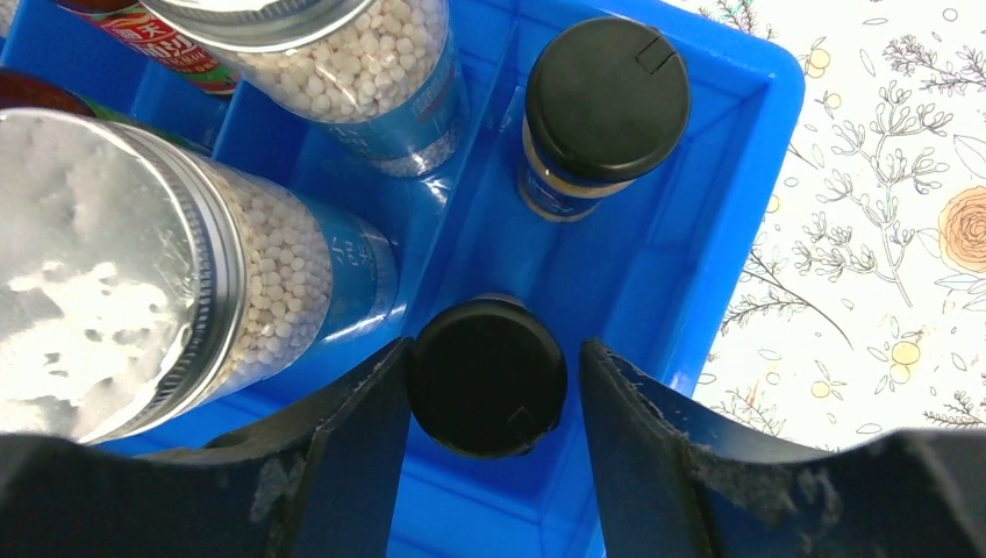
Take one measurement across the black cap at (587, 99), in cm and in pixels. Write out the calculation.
Physical size ≈ 4.0 cm
Opposite edges: (526, 99), (690, 99)
Size in pixels = 690 - 526 = 164 px
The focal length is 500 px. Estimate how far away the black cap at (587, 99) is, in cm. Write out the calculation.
Distance from the camera = focal length * physical size / size in pixels = 500 * 4.0 / 164 = 12.2 cm
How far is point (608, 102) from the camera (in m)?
0.122
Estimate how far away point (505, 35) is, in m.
0.175
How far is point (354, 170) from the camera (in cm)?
23.0
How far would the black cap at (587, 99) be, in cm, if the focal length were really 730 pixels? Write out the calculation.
Distance from the camera = focal length * physical size / size in pixels = 730 * 4.0 / 164 = 17.8 cm
